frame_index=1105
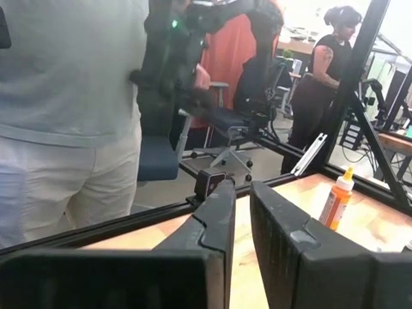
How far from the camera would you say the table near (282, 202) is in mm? The table near (282, 202) is at a depth of 85 mm.
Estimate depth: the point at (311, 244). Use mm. Along the camera's viewing axis, the point at (311, 244) is 61 mm out.
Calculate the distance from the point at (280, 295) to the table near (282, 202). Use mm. The direct distance between the point at (280, 295) and the table near (282, 202) works out to 26 mm.
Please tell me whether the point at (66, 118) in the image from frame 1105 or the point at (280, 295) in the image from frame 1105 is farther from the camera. In terms of distance to the camera, between the point at (66, 118) in the image from frame 1105 and the point at (280, 295) in the image from frame 1105 the larger belongs to the point at (66, 118) in the image from frame 1105.
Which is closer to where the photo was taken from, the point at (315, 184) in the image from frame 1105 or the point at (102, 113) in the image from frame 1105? For the point at (315, 184) in the image from frame 1105 versus the point at (102, 113) in the image from frame 1105, closer to the camera is the point at (102, 113) in the image from frame 1105.
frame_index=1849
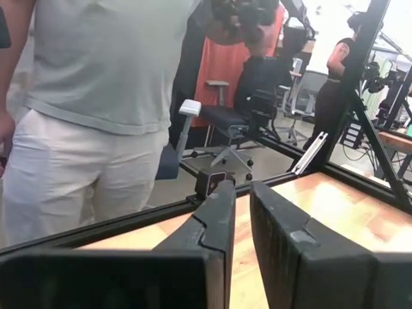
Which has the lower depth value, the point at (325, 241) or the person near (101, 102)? Between the point at (325, 241) and the person near (101, 102), the one more in the foreground is the point at (325, 241).
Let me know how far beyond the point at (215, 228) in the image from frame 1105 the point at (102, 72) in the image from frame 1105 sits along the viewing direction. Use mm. The point at (102, 72) in the image from frame 1105 is farther from the camera than the point at (215, 228) in the image from frame 1105 by 385 mm.
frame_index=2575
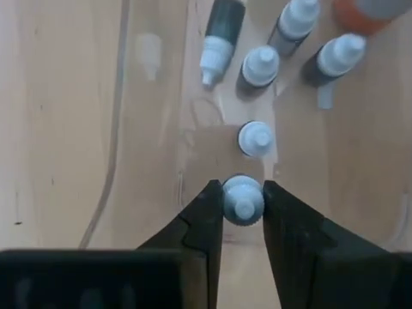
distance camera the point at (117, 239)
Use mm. Along the camera's viewing axis, the point at (117, 239) is 183 mm out.
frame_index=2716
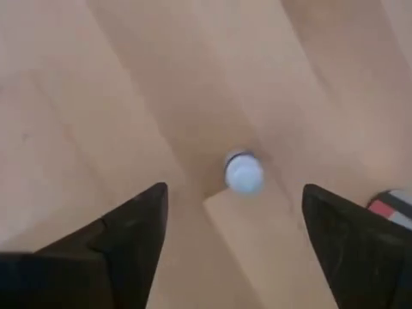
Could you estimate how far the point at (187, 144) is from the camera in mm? The picture puts the point at (187, 144) at a depth of 189 mm.
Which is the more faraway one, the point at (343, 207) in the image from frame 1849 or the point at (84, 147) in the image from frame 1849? As for the point at (343, 207) in the image from frame 1849 and the point at (84, 147) in the image from frame 1849, the farther away is the point at (343, 207) in the image from frame 1849.
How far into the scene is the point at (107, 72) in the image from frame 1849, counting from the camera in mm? The depth of the point at (107, 72) in the image from frame 1849 is 497 mm.
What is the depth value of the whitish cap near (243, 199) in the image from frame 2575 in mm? Measured from the camera, the whitish cap near (243, 199) in the image from frame 2575 is 93 mm away.
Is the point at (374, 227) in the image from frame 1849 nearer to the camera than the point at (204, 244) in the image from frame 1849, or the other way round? Of the point at (204, 244) in the image from frame 1849 and the point at (374, 227) in the image from frame 1849, the camera is closer to the point at (204, 244) in the image from frame 1849.
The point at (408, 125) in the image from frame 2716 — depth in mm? The point at (408, 125) in the image from frame 2716 is at a depth of 181 mm.
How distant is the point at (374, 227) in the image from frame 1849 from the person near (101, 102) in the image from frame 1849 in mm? From the person near (101, 102) in the image from frame 1849 to the point at (374, 227) in the image from frame 1849 it is 591 mm.
